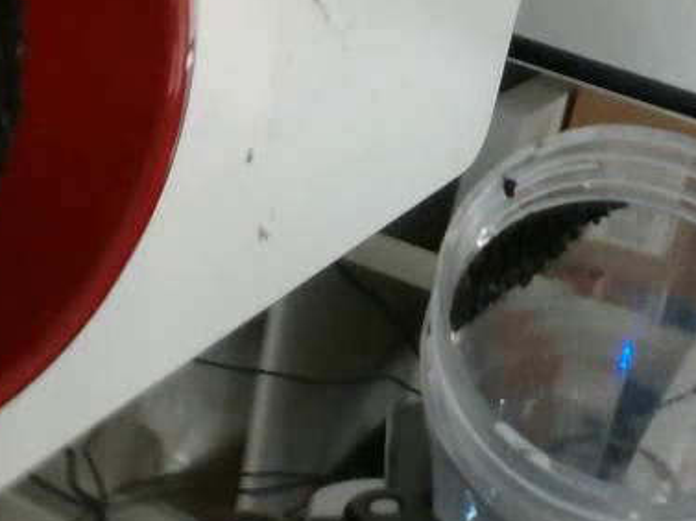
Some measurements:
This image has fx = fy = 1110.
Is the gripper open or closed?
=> Can't tell; no gripper fingers are clearly visible.
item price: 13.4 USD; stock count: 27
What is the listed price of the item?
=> 13.4 USD
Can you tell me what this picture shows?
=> A rounded red dish sits on a white surface beside a clear container with dark bits stuck inside it, with black cables visible below.
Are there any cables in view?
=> Yes, there are dark cables below the white surface.
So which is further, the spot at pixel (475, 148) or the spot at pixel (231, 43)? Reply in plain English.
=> Probably the spot at pixel (475, 148).
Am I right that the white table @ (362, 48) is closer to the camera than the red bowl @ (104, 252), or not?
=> No
